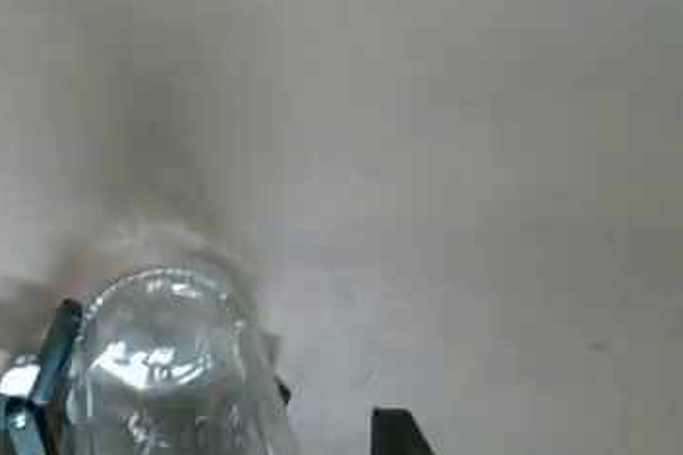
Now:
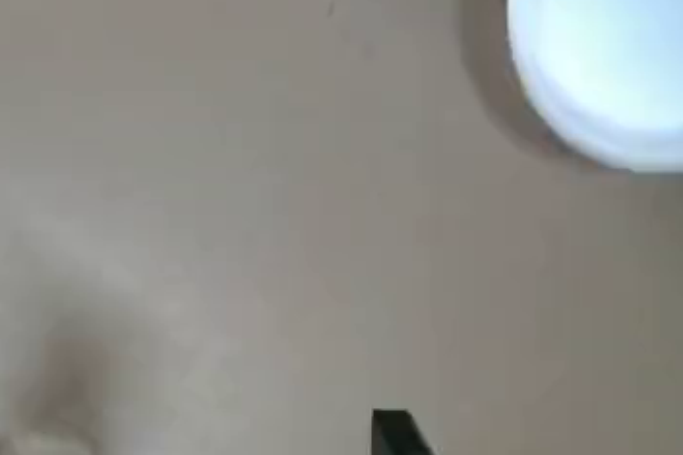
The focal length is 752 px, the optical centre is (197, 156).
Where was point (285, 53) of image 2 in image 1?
out of view
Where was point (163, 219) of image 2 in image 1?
out of view
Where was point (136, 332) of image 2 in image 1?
[202, 26]
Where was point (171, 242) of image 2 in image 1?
out of view
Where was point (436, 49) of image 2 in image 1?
out of view
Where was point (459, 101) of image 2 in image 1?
out of view
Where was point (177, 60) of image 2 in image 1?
out of view
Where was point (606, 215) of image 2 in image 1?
out of view
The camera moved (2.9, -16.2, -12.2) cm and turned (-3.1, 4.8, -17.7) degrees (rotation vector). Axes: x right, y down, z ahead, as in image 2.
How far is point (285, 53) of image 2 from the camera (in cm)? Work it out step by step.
In image 1: out of view, so can't triangulate
Depth by eye ≈ 36.8 cm
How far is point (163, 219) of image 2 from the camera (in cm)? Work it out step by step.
In image 1: out of view, so can't triangulate
Depth by eye ≈ 39.1 cm
